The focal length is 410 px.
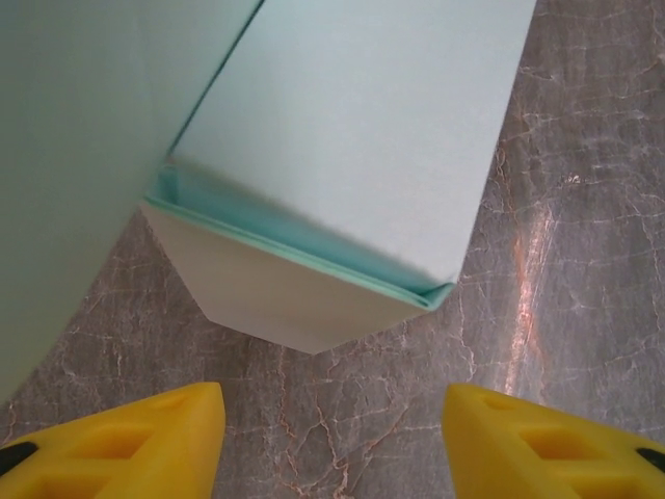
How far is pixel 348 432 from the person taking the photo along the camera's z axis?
0.556 feet

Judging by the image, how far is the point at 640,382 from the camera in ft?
0.59

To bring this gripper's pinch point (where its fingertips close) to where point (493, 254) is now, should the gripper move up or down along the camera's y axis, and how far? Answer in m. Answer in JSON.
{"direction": "up", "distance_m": 0.033}

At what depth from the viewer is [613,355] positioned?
7.15 inches

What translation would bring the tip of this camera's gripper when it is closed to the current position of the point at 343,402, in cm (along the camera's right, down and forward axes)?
(0.6, 2.9, 7.8)

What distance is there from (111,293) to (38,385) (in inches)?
1.78

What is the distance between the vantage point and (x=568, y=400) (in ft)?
0.58

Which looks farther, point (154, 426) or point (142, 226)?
point (142, 226)

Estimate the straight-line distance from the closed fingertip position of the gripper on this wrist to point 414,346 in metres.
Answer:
0.09

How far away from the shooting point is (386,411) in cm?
17.2

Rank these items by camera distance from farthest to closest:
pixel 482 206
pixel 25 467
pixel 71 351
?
1. pixel 482 206
2. pixel 71 351
3. pixel 25 467

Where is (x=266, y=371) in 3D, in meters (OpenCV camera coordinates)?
(-0.025, 0.051, 0.171)

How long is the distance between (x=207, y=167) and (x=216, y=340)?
0.12 metres

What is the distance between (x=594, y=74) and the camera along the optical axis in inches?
7.90

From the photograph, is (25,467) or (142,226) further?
(142,226)

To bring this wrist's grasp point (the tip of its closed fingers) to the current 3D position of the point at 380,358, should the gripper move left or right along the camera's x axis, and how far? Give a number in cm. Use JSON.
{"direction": "right", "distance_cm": 2.2}

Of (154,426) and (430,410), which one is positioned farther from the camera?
(430,410)

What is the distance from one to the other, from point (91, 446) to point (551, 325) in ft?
0.59

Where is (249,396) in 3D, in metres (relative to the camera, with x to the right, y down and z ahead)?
(-0.032, 0.060, 0.169)

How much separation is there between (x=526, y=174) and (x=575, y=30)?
0.08 metres

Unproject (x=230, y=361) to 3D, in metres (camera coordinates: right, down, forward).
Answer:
(-0.041, 0.046, 0.170)

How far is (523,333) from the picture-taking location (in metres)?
0.18

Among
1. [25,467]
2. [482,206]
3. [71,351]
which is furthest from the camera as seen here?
[482,206]

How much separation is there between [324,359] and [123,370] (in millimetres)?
83

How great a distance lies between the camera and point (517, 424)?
70 mm

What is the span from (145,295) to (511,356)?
16.0cm

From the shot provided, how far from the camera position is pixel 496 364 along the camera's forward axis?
0.582 feet
